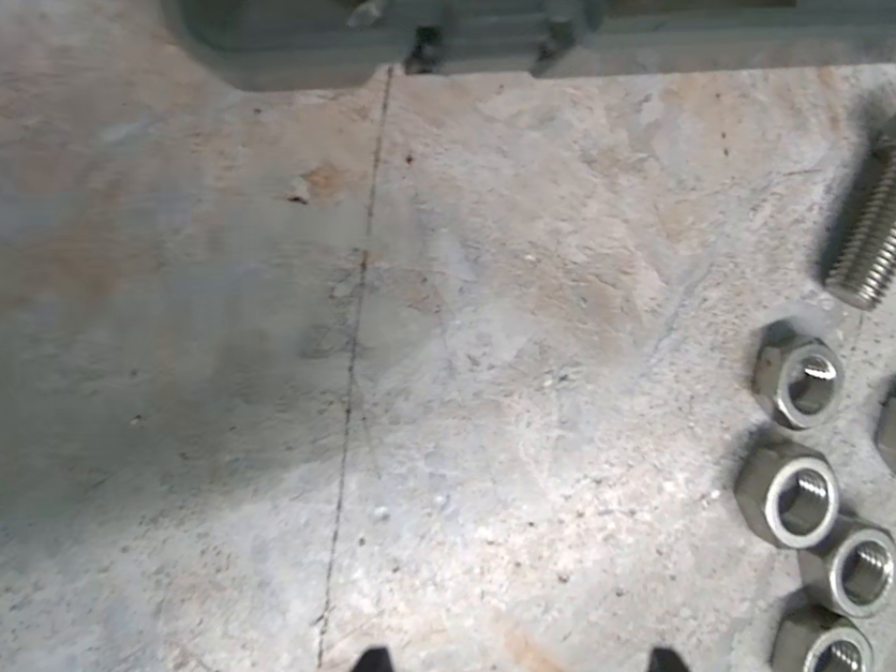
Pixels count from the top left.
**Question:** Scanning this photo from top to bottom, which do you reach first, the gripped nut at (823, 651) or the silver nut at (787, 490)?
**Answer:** The silver nut

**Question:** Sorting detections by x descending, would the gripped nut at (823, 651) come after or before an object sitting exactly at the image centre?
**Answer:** Before

